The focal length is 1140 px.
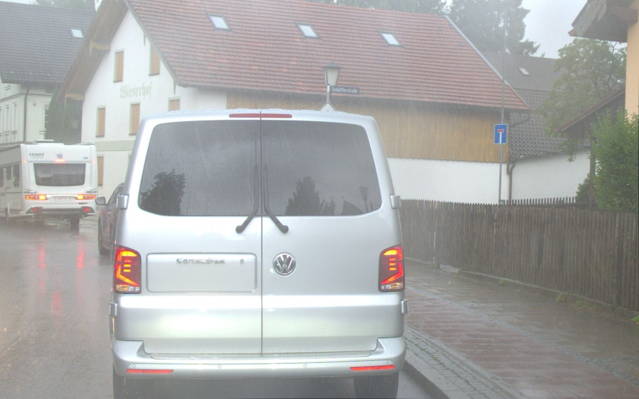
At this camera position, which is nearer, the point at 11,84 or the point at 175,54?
the point at 175,54

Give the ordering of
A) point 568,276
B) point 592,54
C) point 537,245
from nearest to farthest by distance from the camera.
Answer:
point 568,276
point 537,245
point 592,54

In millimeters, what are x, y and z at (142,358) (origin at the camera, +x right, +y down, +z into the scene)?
(-989, 919, 6459)

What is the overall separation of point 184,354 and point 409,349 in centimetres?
130

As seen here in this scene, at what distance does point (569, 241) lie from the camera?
44.7 ft

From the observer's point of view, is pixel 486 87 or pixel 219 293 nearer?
pixel 219 293

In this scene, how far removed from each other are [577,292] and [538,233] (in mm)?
1478

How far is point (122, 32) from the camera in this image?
4836 centimetres

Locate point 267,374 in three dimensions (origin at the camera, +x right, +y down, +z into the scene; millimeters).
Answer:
(-289, 1024, 6558)

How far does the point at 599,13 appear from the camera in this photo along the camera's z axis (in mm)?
17505

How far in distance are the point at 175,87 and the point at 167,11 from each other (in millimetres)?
3141

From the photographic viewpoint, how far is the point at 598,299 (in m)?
12.8

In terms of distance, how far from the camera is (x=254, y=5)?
4752cm

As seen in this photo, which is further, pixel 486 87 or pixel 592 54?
pixel 486 87

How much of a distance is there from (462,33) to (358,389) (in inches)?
1778

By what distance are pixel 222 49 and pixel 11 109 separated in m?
32.3

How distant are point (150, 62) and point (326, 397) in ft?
133

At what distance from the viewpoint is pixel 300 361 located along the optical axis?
663 cm

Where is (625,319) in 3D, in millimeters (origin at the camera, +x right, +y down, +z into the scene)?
(3237, 1288, 11965)

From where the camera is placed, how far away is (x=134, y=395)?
21.2 feet

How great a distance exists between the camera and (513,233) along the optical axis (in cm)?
1550

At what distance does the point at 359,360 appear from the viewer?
6.66 meters

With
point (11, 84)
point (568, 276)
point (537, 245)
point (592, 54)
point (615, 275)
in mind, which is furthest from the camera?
point (11, 84)
